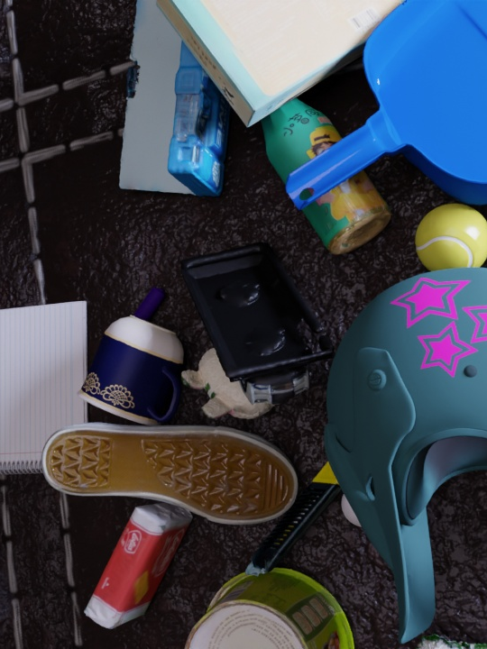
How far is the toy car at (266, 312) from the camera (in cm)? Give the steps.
Edge pixels: (228, 250), (293, 395)
Physical size ~ 14.3 cm
Size in pixels = sqrt((293 - 228)**2 + (395 - 250)**2) = 159 px
Focal length ~ 830 px
Depth = focal length * physical size / size in pixels = 830 * 14.3 / 159 = 74.6 cm
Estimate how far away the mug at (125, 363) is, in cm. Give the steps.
Edge pixels: (156, 324), (121, 417)
Physical size ~ 9.5 cm
Size in pixels = sqrt((156 - 121)**2 + (417 - 324)**2) = 99 px
Depth = focal length * physical size / size in pixels = 830 * 9.5 / 99 = 79.6 cm
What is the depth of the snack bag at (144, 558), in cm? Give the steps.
Edge pixels: (167, 504), (106, 628)
Physical size ~ 13.1 cm
Size in pixels = sqrt((167 - 106)**2 + (628 - 504)**2) = 138 px
Depth = focal length * physical size / size in pixels = 830 * 13.1 / 138 = 78.8 cm
